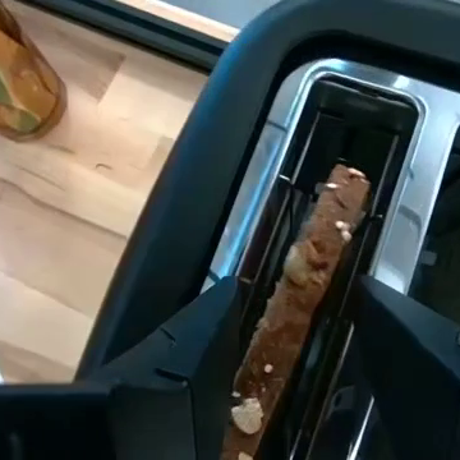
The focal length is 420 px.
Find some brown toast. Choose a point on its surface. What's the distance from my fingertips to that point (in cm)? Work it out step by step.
Where the fingertips would meet: at (309, 302), depth ~ 10.9 cm
Brown toast: at (302, 300), depth ~ 10.6 cm
Forward = object depth - fingertip depth = 10.6 - 10.9 = -0.3 cm
Right of the fingertips ~ -0.2 cm
Down from the fingertips ~ -0.1 cm
Distance = sqrt(forward**2 + right**2 + down**2) = sqrt((-0.3)**2 + (-0.2)**2 + (-0.1)**2) = 0.4 cm
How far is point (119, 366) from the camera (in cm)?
6.3
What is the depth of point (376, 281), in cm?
10.2
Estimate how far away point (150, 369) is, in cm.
6.2
